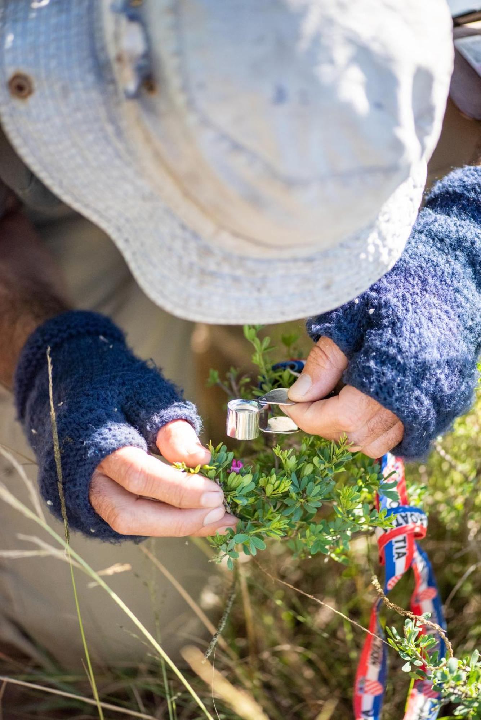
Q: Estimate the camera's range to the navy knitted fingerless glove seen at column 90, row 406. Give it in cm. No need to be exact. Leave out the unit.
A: 50
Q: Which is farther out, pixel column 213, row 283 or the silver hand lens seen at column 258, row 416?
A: silver hand lens seen at column 258, row 416
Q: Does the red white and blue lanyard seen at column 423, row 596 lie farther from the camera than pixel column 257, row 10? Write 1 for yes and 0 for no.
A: 1
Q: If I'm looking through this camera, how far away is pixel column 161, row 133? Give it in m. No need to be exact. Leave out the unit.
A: 0.39
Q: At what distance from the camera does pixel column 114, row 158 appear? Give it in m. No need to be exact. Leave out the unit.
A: 0.41
